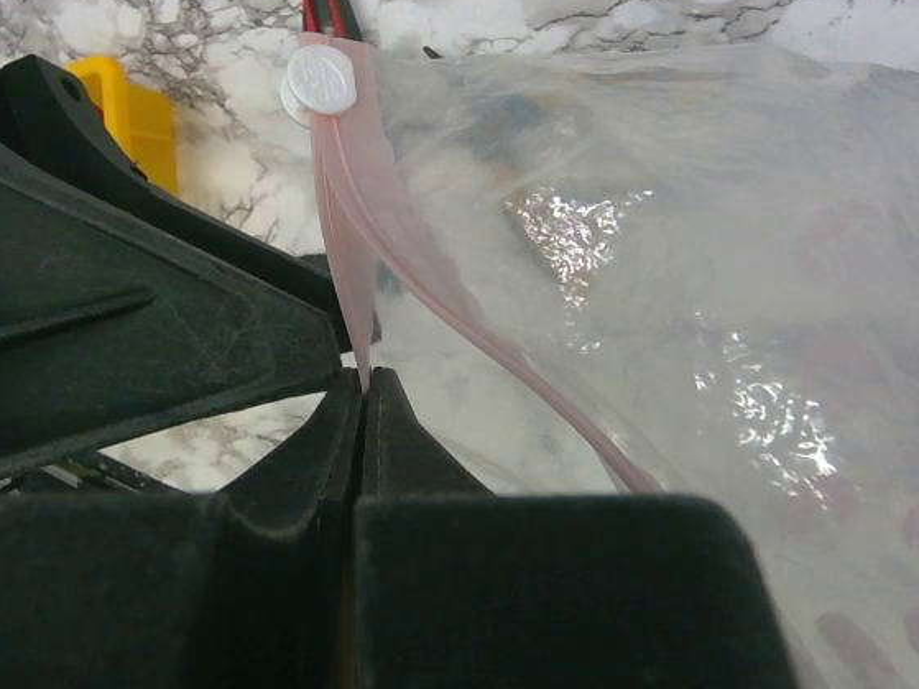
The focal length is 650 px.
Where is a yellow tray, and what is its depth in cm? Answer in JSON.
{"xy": [138, 114], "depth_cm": 44.1}
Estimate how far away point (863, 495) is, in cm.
27.7
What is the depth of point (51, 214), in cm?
11.6
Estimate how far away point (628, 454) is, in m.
0.33
